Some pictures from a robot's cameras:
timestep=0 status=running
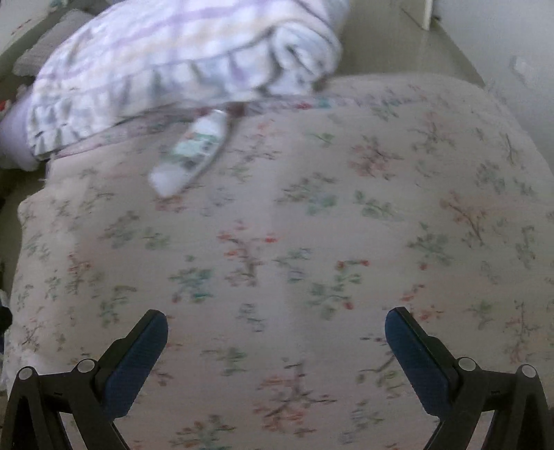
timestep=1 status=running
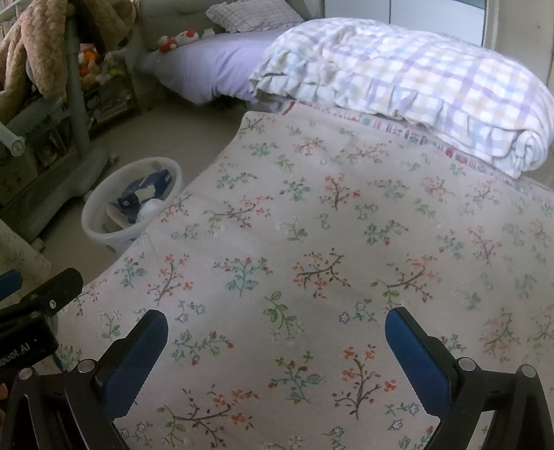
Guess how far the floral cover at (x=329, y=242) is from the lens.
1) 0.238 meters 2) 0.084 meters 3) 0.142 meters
1
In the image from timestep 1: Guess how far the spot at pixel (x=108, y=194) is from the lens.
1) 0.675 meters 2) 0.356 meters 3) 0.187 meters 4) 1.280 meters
2
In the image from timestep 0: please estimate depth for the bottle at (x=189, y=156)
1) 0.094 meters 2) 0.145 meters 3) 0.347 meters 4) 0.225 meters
4
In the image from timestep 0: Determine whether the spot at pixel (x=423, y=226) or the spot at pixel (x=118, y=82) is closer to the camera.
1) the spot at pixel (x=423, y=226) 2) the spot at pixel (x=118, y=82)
1
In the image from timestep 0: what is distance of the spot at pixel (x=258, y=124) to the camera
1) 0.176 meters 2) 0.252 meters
2
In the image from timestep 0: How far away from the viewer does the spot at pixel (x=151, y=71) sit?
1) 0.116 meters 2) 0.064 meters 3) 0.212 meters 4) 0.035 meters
3
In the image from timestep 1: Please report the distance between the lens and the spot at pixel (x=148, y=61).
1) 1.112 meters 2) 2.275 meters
1
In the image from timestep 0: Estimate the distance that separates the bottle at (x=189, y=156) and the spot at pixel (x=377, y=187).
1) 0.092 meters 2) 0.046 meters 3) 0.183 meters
3
